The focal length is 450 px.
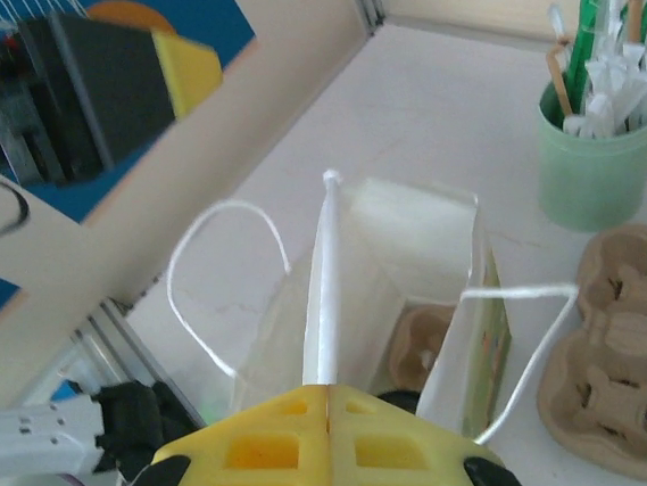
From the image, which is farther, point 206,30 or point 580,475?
point 206,30

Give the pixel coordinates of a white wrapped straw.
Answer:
(322, 282)

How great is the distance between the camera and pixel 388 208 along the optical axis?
335mm

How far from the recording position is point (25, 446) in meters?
0.40

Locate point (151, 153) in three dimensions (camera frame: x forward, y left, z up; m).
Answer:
(0.700, 0.270, 0.141)

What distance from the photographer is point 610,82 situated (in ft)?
1.10

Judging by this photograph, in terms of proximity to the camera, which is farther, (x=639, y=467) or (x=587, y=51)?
(x=587, y=51)

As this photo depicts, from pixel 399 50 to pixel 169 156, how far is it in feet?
1.42

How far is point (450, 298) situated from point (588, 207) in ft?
0.57

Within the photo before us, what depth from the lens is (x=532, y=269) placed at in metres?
0.51

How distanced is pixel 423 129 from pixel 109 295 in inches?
23.00

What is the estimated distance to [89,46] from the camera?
0.540ft

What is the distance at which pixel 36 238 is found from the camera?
0.63 metres

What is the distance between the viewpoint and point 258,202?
73.2 centimetres

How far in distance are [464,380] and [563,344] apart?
0.17m

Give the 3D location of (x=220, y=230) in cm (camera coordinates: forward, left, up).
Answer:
(73.4, 17.0, 2.0)

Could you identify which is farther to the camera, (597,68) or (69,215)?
(69,215)

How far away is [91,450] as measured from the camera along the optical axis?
0.42 m
